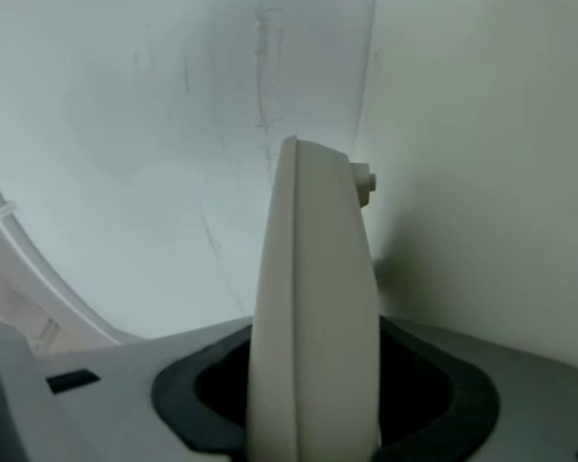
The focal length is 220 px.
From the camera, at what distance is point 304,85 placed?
0.265 m

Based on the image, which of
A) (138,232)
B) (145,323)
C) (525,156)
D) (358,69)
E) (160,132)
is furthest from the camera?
(145,323)

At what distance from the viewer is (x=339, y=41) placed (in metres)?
0.216

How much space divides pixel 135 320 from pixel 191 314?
22.61 inches

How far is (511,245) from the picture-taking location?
2.10 inches

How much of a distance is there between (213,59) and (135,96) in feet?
0.530

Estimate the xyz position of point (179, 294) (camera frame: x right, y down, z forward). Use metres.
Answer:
(-0.392, 0.227, 0.763)

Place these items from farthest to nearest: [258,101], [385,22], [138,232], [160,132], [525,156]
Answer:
[138,232] → [160,132] → [258,101] → [385,22] → [525,156]

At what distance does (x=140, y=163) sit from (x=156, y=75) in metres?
0.182

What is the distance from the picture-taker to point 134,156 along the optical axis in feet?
1.272

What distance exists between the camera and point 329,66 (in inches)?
9.50

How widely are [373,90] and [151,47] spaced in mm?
330

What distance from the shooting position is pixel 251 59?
0.820 feet

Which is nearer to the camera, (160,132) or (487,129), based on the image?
(487,129)

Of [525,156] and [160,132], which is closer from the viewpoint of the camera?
[525,156]

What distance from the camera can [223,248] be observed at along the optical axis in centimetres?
53.7

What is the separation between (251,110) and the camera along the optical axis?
301mm

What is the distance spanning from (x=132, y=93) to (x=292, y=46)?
0.915 ft

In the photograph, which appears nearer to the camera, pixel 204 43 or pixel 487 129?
pixel 487 129

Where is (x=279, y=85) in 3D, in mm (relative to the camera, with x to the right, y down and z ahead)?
(-18, -200, 270)

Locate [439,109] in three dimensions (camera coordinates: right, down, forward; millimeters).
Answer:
(80, -65, 91)

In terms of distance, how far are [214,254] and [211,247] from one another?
0.094 ft

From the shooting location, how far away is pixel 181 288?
2.388 feet
